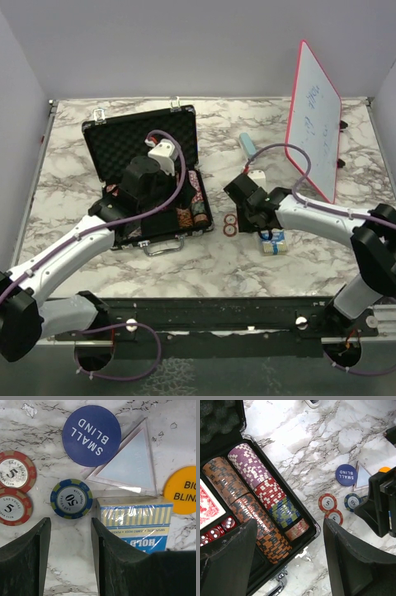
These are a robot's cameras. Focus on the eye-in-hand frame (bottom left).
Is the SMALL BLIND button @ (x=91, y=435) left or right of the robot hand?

right

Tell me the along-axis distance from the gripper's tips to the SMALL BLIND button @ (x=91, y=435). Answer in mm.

49

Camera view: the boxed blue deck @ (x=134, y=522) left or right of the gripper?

right

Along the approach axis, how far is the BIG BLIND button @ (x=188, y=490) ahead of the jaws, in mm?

33

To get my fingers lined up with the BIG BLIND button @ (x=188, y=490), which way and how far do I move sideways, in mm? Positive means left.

-112

